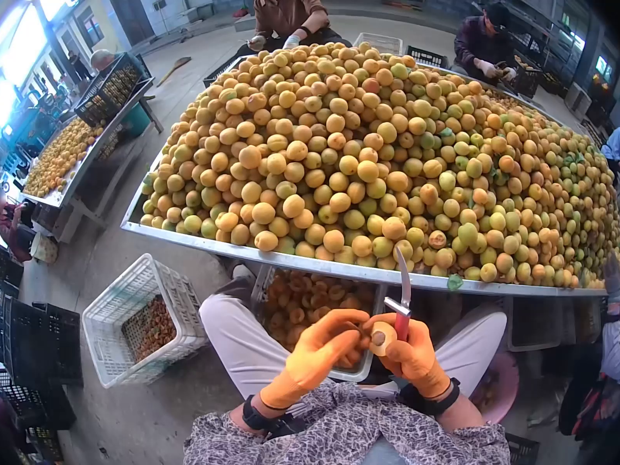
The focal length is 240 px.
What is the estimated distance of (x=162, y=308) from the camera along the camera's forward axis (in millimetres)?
844

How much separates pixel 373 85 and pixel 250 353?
678 millimetres

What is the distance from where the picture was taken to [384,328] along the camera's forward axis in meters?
0.261

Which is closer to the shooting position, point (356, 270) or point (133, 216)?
point (356, 270)

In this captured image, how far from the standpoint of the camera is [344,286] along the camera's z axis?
27.14 inches

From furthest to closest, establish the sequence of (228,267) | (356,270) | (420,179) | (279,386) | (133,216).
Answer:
1. (228,267)
2. (133,216)
3. (420,179)
4. (356,270)
5. (279,386)

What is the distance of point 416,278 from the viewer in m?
0.430

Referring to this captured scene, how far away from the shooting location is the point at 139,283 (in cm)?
74.6

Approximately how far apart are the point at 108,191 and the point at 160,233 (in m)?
1.077

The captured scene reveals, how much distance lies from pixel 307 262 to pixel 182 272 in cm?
73.2

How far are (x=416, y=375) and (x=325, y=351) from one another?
12.8cm

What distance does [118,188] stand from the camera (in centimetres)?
113.2

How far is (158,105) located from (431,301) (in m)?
2.354

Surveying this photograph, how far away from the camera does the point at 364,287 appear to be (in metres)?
0.693

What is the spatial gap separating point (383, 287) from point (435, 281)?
199mm

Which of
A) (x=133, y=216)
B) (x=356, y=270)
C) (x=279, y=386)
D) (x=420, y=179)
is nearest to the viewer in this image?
(x=279, y=386)

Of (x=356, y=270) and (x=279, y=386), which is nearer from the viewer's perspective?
(x=279, y=386)

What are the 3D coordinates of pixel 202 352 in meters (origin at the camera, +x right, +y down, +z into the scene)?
(-0.419, 0.468, 0.773)

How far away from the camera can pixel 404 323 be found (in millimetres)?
257

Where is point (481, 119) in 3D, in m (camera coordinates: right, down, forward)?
(0.474, -0.309, 0.473)

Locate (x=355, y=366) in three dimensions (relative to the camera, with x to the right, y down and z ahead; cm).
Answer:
(12.2, 35.3, 55.0)

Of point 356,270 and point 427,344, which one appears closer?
point 427,344

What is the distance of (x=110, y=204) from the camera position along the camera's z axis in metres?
1.067
